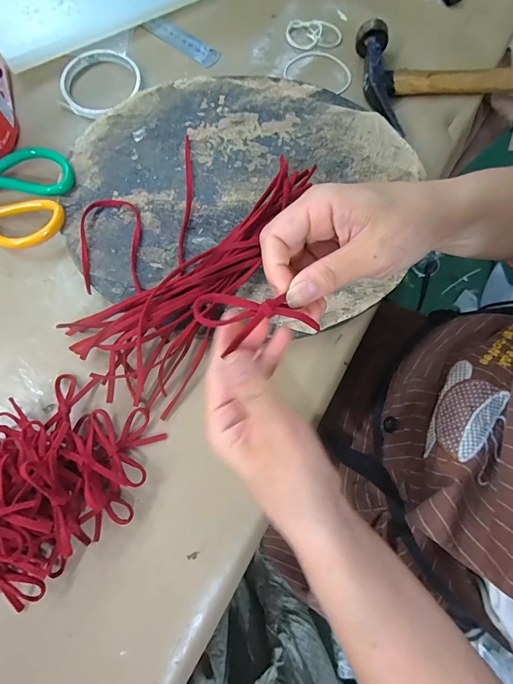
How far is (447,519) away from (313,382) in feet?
0.451

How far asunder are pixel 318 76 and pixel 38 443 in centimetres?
46.8

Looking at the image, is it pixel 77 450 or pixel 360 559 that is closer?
pixel 360 559

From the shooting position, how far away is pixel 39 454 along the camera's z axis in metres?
0.284

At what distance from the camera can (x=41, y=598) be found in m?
0.277

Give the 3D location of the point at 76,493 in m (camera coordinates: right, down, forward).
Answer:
(-0.142, 0.119, 0.285)

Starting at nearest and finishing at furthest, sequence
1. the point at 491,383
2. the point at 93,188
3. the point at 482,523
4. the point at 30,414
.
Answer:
1. the point at 482,523
2. the point at 491,383
3. the point at 30,414
4. the point at 93,188

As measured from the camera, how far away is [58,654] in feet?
0.900

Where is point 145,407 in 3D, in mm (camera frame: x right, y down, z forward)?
(-98, 58, 319)

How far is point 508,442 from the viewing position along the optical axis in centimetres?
22.7

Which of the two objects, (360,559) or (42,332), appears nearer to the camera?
(360,559)

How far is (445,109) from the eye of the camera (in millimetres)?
391

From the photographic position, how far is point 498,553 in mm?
213

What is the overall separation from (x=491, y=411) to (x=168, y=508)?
261mm

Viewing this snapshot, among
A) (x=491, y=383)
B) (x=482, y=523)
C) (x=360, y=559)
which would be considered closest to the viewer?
(x=360, y=559)

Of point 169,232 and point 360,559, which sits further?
point 169,232

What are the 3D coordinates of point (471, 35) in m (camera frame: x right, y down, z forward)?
(0.248, -0.352, 0.417)

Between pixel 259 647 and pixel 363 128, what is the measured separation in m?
0.814

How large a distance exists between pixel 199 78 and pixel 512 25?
0.375 m

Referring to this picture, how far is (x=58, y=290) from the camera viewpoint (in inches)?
13.74

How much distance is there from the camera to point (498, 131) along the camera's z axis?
1.466 feet

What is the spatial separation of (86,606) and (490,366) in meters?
0.368

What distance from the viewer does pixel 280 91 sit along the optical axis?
1.261 ft
